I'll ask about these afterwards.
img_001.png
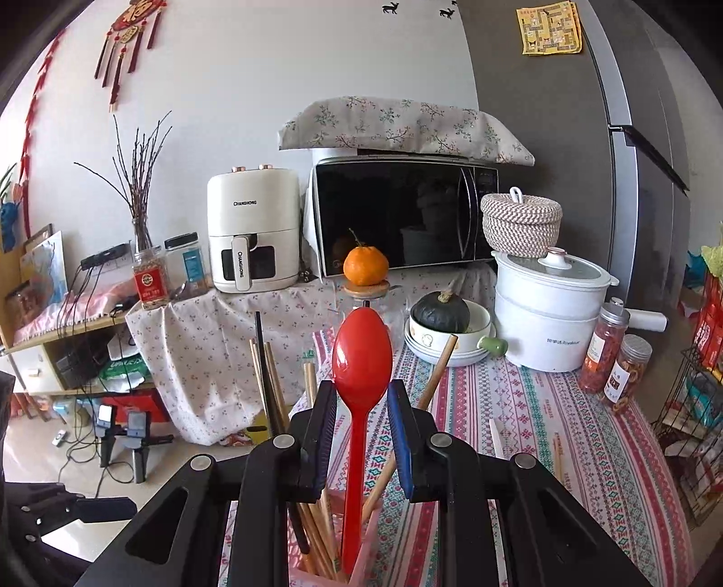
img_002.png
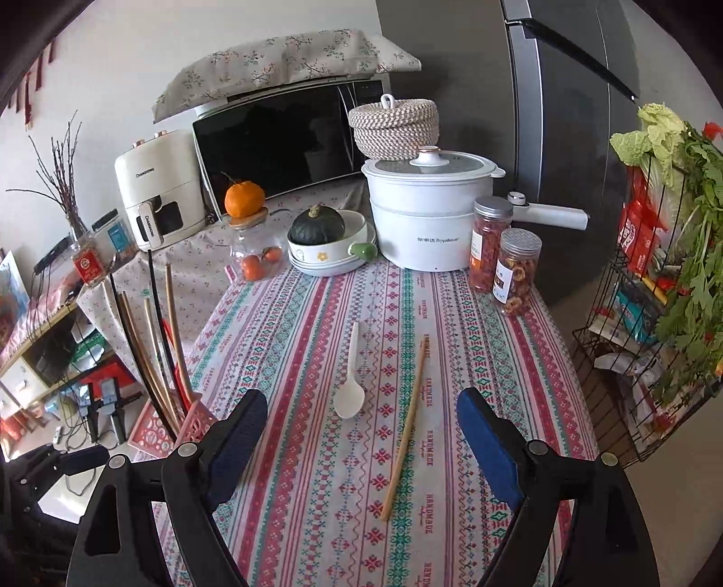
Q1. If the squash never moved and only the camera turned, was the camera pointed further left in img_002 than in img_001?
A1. no

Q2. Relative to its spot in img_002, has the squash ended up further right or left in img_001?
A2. right

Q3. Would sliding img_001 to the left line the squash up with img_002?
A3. yes

